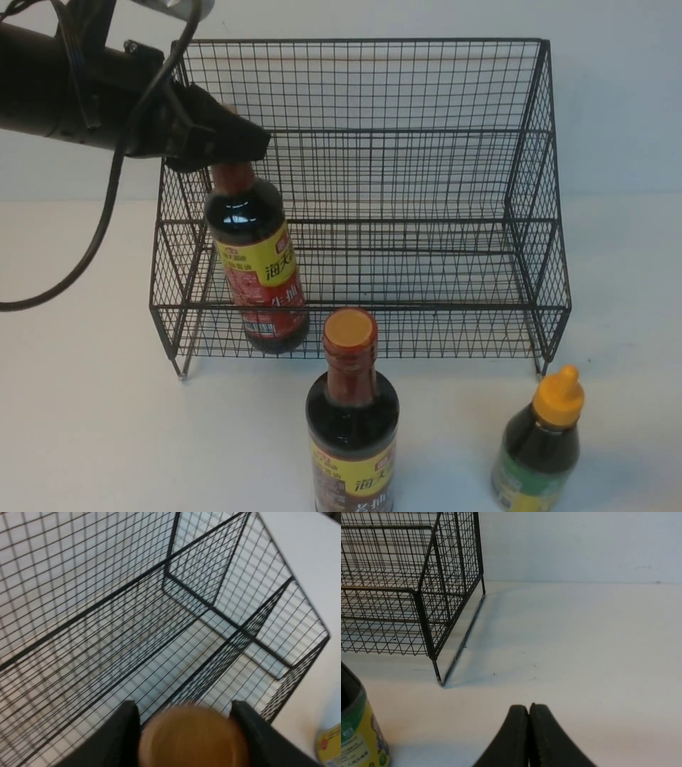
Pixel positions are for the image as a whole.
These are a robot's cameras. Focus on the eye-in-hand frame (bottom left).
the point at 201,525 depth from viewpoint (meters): 0.64
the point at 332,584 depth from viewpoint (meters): 0.64
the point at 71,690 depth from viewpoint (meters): 0.39
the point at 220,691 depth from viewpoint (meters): 0.44
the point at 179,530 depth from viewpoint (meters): 0.60
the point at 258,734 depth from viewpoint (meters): 0.09
